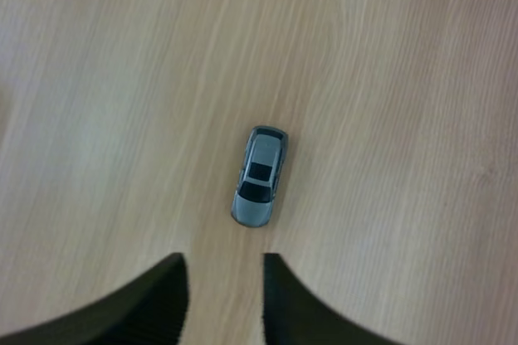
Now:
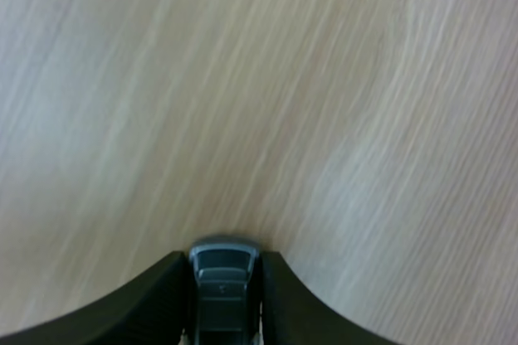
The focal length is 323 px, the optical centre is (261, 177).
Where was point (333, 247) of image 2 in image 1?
[322, 141]
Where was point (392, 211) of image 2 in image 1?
[353, 117]
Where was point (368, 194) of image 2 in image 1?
[337, 109]
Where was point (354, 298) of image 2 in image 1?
[340, 170]
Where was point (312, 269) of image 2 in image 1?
[313, 155]
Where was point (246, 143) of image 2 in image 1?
[267, 90]
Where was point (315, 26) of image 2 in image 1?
[294, 26]
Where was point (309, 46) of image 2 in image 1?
[292, 36]
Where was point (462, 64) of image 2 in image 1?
[377, 33]
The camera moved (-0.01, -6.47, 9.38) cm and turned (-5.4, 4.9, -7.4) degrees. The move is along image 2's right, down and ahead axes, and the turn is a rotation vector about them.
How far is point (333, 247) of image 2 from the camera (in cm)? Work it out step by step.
In image 1: (322, 141)
Lens distortion: small
Corrected for the turn = (322, 141) rotated by (5.4, -4.9, 7.4) degrees = (301, 117)
Disparity in y = 117 - 247 = -130 px
Pixels from centre = 117 - 177 = -60 px
Depth = (focal length × move down - pixels from centre × move ahead) / disparity = (323 × (-6.47) - (-60) × 9.38) / (-130) = (-2089.81 - (-562.8)) / (-130) = -1527.01 / (-130) = 11.7 cm
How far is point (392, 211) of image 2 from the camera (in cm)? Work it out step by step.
In image 1: (353, 117)
Lens distortion: small
Corrected for the turn = (353, 117) rotated by (5.4, -4.9, 7.4) degrees = (334, 97)
Disparity in y = 97 - 211 = -114 px
Pixels from centre = 97 - 177 = -80 px
Depth = (focal length × move down - pixels from centre × move ahead) / disparity = (323 × (-6.47) - (-80) × 9.38) / (-114) = (-2089.81 - (-750.4)) / (-114) = -1339.41 / (-114) = 11.7 cm
